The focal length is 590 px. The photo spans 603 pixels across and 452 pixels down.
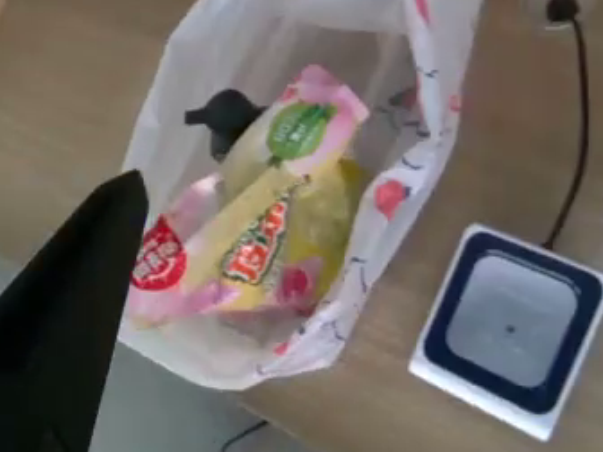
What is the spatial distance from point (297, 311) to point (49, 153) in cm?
34.3

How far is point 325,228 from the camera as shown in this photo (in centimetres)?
39.2

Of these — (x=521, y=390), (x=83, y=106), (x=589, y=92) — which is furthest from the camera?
(x=83, y=106)

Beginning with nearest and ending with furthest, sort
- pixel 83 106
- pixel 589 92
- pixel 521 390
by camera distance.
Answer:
1. pixel 521 390
2. pixel 589 92
3. pixel 83 106

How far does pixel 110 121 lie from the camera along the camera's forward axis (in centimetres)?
58.1

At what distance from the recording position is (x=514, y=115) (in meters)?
0.443

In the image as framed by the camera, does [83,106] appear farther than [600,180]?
Yes

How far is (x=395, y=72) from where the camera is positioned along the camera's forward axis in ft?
1.506

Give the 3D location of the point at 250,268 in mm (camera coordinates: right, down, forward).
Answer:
(-31, 26, 367)

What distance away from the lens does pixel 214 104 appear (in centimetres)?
38.6

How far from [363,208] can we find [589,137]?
18.3cm

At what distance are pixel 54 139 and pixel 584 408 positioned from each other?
0.531 m

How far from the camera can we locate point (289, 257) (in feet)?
1.267

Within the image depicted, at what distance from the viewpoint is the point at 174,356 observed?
410 mm

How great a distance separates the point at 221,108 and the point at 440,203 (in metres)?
0.180

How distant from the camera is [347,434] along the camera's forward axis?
0.427m

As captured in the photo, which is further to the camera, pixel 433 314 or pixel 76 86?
pixel 76 86

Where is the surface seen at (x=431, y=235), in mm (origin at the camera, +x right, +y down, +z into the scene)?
(99, 7, 441)

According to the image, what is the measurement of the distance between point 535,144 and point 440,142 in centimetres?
9.8

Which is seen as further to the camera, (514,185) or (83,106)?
(83,106)

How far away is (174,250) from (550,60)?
1.047 ft

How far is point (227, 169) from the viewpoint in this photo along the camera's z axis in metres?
0.339

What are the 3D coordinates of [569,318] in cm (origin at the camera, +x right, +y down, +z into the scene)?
(16.1, 5.5, 34.3)
